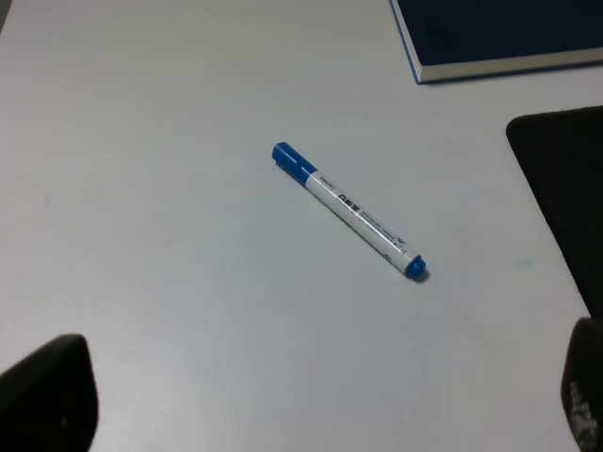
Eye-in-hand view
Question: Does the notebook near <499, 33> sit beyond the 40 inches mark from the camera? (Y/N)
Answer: N.

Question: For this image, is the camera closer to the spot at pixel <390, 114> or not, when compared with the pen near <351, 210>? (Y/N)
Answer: N.

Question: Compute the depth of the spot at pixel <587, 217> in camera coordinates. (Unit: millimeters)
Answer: About 400 millimeters.

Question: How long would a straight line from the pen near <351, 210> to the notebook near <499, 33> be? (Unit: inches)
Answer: Roughly 8.8 inches.

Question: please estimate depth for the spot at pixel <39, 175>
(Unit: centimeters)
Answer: 41.1 centimeters or so.

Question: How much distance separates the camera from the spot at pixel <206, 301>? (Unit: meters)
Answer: 0.362 meters.

